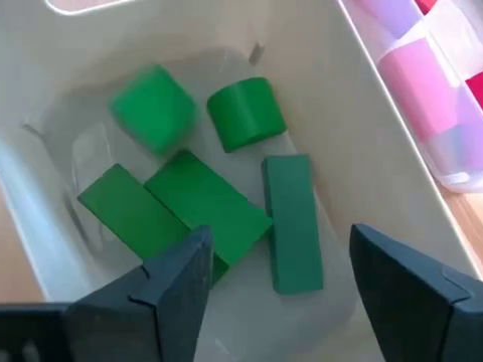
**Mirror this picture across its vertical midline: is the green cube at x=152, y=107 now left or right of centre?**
right

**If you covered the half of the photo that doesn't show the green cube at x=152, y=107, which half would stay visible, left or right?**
left

